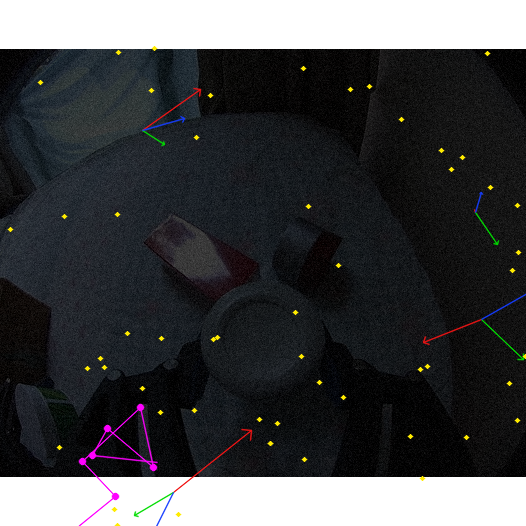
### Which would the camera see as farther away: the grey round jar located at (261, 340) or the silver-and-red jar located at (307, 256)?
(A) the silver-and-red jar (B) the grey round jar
A

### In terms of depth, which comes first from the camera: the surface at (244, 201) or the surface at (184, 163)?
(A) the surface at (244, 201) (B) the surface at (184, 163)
A

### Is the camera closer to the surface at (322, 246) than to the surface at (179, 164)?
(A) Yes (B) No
A

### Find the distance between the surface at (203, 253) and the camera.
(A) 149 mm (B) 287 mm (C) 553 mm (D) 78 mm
A

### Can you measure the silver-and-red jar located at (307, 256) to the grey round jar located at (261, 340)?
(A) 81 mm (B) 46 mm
A

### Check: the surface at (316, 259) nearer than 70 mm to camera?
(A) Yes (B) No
B

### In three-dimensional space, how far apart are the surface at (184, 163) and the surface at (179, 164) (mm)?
9 mm.

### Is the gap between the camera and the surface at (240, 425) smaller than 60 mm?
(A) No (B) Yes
A

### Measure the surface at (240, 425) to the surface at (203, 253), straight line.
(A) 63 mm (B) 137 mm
B

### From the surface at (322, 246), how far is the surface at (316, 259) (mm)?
11 mm.

